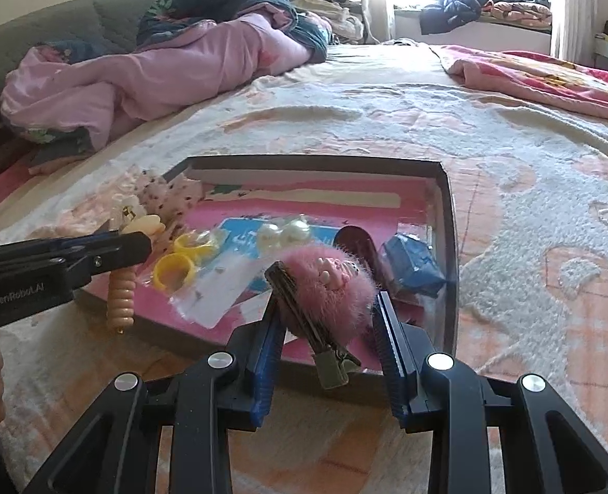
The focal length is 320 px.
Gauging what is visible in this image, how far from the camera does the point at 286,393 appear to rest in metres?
0.165

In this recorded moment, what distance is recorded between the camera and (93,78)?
61.1 centimetres

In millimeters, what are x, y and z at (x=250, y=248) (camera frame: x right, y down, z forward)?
(-44, 2, 262)

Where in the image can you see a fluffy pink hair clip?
(333, 291)

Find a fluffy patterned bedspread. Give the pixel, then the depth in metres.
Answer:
[592, 245], 0.200 metres

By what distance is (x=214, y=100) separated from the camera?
0.763 meters

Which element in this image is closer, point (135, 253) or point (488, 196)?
point (135, 253)

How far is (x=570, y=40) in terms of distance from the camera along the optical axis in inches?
54.72

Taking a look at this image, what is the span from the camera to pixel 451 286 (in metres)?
0.167

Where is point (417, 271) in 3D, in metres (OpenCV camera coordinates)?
(0.066, 0.015, 0.180)

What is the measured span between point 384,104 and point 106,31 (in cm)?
134.7

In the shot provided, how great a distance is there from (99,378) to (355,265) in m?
0.201

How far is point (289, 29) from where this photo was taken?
982mm

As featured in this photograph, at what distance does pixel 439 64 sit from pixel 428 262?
97.1 cm

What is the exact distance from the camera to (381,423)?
0.143 meters

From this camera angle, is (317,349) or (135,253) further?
(135,253)

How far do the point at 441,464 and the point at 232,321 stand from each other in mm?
164

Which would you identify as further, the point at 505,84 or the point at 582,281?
the point at 505,84

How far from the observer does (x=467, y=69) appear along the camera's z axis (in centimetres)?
56.5
